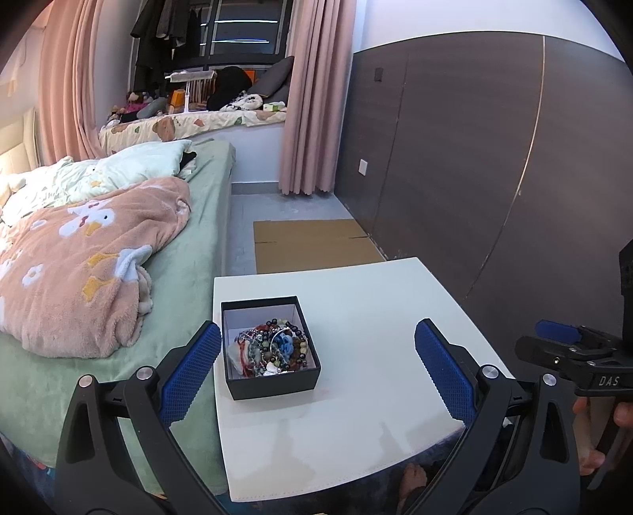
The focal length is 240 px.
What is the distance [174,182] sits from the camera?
24.39 inches

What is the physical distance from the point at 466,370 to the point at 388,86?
144.2 centimetres

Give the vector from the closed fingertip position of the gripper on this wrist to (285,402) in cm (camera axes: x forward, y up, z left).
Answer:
(12.6, -14.6, 3.7)

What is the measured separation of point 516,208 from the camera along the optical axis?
0.54 metres

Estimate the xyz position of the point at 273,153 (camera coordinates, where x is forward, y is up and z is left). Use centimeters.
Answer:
(170.9, 75.7, 32.6)

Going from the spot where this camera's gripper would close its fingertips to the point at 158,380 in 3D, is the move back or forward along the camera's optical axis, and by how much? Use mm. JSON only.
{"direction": "back", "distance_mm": 72}

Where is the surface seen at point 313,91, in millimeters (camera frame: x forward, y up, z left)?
(1375, 1092, 22)

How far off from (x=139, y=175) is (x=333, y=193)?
61.72 inches

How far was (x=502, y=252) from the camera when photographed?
612mm

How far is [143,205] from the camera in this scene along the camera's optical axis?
1.554ft

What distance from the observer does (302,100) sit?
138.8 centimetres

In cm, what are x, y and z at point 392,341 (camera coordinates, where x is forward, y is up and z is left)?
(35.0, -13.7, -11.9)

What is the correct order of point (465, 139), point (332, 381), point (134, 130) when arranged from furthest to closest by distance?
point (134, 130) > point (465, 139) > point (332, 381)

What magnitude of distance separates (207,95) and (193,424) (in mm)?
2523

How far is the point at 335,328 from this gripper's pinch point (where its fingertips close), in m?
0.25

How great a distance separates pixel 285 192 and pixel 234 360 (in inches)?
63.65

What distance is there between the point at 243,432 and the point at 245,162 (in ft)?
5.85

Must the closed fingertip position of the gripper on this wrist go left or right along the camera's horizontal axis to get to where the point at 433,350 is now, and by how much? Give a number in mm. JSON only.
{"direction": "right", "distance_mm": 47}

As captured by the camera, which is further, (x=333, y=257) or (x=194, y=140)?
(x=194, y=140)

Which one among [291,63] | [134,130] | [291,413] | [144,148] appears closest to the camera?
[291,413]

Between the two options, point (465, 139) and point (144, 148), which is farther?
point (144, 148)

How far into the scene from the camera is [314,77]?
1.32 meters

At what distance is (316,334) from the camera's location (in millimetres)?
350

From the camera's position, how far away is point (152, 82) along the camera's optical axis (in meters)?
1.34

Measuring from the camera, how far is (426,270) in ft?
1.66

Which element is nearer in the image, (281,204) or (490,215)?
(490,215)

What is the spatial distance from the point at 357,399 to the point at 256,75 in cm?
274.8
